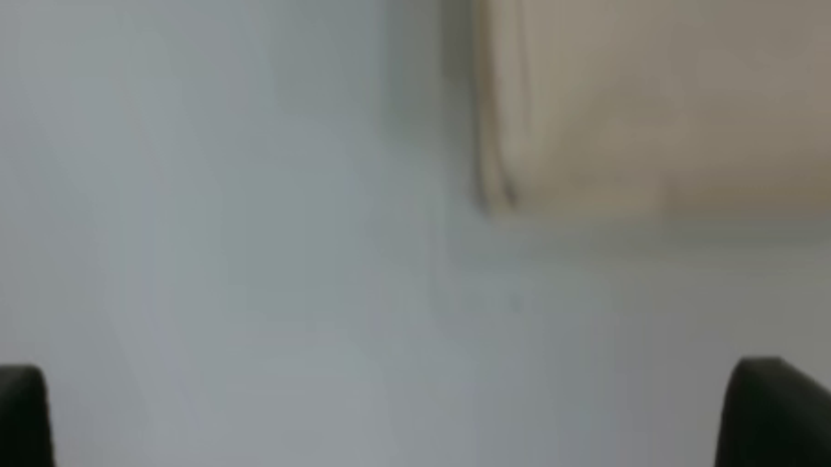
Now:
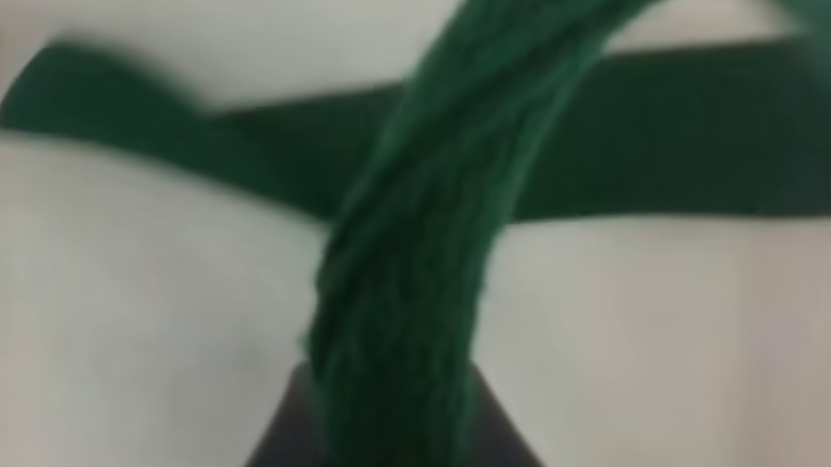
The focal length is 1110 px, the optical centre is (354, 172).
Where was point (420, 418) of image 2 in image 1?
on the gripper
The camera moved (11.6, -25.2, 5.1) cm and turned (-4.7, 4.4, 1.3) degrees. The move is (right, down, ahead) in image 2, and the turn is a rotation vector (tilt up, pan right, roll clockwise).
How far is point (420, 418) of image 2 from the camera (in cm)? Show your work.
Same point in image 1: it moves with the camera, so can't triangulate
Depth ≈ 9.6 cm
